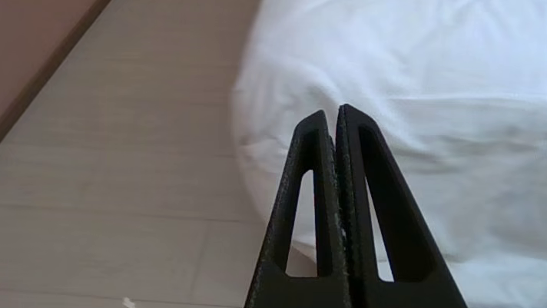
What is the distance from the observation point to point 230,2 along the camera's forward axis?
5.752 feet

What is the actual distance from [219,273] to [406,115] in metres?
0.582

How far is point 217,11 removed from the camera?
67.14 inches

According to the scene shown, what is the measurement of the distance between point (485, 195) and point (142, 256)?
0.681 meters

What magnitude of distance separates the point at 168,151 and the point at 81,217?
0.249 metres

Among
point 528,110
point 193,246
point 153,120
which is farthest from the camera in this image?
point 153,120

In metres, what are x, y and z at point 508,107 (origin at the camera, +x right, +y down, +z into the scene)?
(0.215, -0.042, 0.447)

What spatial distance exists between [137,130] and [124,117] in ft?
0.215

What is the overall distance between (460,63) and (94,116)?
103.8 centimetres

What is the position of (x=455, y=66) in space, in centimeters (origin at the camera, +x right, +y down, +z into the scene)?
(17.3, -8.3, 46.5)

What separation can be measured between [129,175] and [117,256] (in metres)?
0.217

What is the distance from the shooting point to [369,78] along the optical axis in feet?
1.538

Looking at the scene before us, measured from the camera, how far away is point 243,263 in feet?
3.134

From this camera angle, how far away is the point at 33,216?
1.044m

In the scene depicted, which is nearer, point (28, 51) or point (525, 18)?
point (525, 18)

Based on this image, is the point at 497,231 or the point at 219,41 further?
the point at 219,41

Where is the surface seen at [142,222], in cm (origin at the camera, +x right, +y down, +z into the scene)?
(-26.7, 14.0, 102.9)

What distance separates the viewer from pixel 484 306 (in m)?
0.547

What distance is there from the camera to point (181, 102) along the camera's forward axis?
1.328 metres

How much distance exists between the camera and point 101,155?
3.867 feet

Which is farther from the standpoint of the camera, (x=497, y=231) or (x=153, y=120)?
(x=153, y=120)

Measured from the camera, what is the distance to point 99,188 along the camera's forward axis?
1.100 metres

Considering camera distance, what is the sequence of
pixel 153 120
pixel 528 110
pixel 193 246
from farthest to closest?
pixel 153 120, pixel 193 246, pixel 528 110
